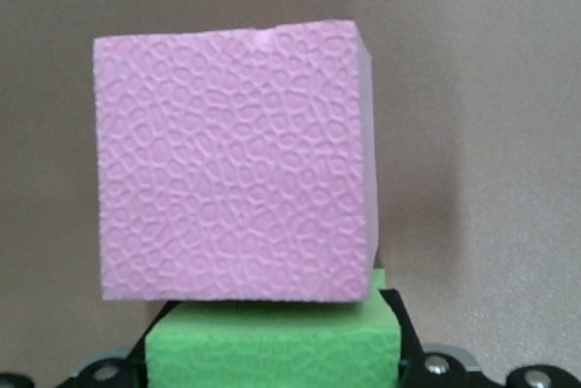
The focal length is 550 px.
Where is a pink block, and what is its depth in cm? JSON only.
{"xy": [236, 136], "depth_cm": 11.8}
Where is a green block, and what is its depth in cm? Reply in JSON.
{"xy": [248, 376], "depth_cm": 11.8}
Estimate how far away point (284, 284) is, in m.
0.12
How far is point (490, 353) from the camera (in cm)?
17.0
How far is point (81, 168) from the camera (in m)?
0.19
